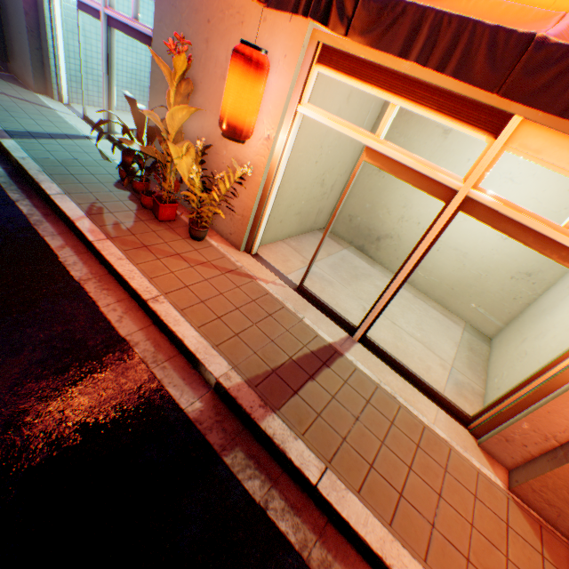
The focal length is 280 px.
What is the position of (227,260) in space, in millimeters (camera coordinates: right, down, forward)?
(-968, -398, 4801)

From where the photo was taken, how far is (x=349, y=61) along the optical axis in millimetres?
3318

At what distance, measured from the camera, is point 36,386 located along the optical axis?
262 centimetres

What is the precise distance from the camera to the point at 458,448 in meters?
3.45

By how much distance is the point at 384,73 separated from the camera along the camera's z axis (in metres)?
3.15

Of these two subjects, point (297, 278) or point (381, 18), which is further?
point (297, 278)

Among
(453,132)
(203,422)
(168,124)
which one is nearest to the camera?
(203,422)

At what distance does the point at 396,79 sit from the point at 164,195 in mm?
3849

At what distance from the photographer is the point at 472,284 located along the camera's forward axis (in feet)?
19.0

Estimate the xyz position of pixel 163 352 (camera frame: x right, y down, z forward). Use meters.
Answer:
(-1.41, 0.79, 3.30)

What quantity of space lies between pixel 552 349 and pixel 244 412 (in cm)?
389

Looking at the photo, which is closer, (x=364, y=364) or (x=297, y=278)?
(x=364, y=364)

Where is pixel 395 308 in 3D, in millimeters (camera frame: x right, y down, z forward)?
(2137, 472, 5492)

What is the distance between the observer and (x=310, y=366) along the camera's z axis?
364 cm

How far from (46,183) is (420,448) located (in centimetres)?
673

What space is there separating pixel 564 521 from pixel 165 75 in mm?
7158

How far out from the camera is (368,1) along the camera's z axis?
7.20ft

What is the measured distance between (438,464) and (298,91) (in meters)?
4.84

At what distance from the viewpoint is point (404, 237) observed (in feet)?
20.8

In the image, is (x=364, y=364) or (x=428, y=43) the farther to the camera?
(x=364, y=364)

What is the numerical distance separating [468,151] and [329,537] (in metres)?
6.16

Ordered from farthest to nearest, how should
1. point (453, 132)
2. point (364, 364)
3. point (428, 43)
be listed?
point (453, 132)
point (364, 364)
point (428, 43)

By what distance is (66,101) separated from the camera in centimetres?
787
